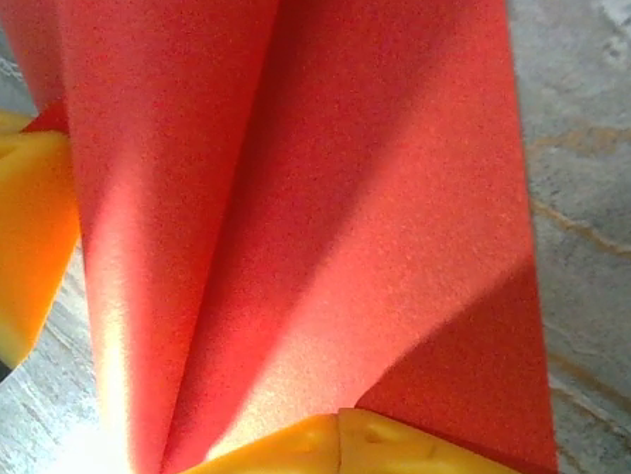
| the surface at (263,374)-the surface at (95,453) closer to camera | the surface at (263,374) |
| the surface at (164,313)-the paper at pixel (305,174) closer to camera | the paper at pixel (305,174) |
| the surface at (587,339)-the surface at (79,19) closer to camera | the surface at (587,339) |
